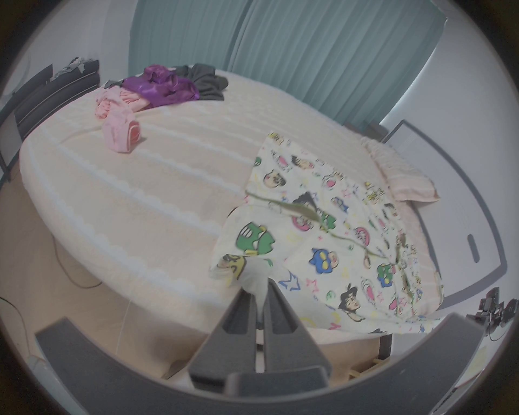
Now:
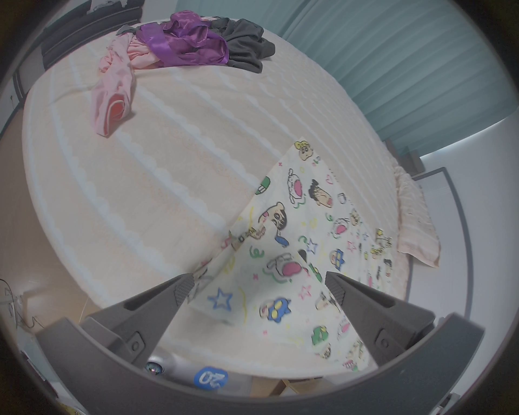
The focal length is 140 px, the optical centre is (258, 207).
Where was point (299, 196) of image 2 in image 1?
[286, 165]
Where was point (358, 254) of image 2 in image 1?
[356, 199]
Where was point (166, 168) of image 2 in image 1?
[184, 162]
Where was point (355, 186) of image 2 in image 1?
[328, 156]
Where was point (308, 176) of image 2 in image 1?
[287, 153]
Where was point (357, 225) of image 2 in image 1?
[343, 179]
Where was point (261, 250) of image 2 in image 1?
[276, 200]
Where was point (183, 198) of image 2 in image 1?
[203, 177]
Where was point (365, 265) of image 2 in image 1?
[369, 209]
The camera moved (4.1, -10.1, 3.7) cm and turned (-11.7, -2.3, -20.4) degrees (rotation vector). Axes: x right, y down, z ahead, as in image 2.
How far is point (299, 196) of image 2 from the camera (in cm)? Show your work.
Match in image 1: (286, 165)
Lens distortion: small
With the camera's turn undone = (286, 165) rotated by (11.7, 2.3, 20.4) degrees = (314, 146)
Parallax in y = 146 - 196 = -50 px
Pixels from centre = 146 - 207 = -61 px
Depth = (focal length * move down - pixels from centre * move ahead) / parallax = (140 * (-10.1) - (-61) * 3.7) / (-50) = (-1414 - (-225.7)) / (-50) = -1188.3 / (-50) = 23.8 cm
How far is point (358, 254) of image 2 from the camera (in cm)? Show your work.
Match in image 1: (356, 199)
Lens distortion: too large to triangulate
Depth by eye: about 28.0 cm
